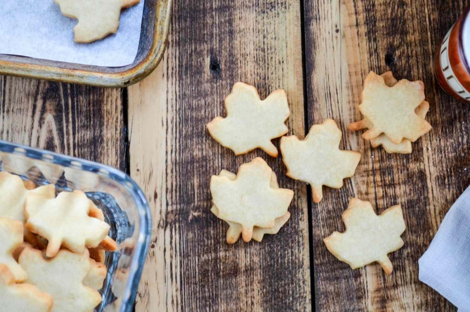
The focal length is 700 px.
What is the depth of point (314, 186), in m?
0.57
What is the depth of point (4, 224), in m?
0.47
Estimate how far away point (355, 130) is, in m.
0.58
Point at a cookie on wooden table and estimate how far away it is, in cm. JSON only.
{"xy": [249, 198], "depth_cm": 56.2}
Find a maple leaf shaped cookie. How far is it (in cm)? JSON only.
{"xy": [64, 222], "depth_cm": 48.5}
